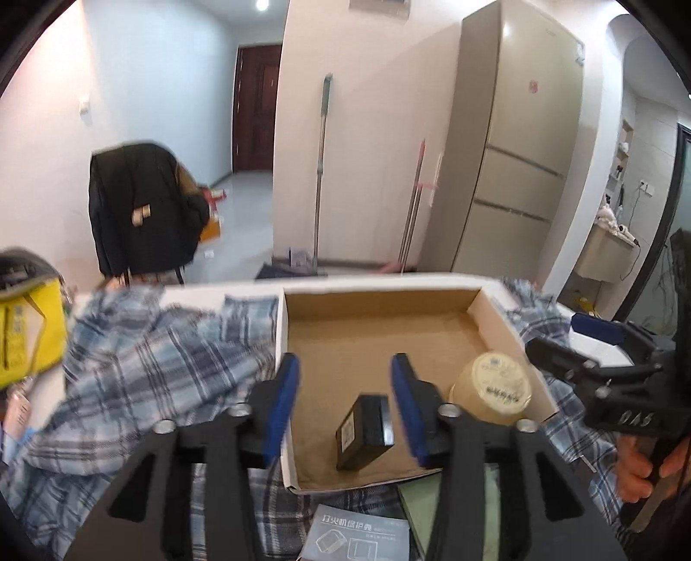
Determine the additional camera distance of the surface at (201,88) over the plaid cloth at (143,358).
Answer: That's about 1.853m.
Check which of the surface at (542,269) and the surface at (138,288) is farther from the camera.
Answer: The surface at (542,269) is the farther one.
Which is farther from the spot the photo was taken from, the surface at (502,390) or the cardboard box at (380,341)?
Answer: Looks like the cardboard box at (380,341).
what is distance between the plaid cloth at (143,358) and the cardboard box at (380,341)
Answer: roughly 0.247m
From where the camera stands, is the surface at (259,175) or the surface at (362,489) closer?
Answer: The surface at (362,489), I think.
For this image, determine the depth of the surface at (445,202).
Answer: About 1.295m from the camera.
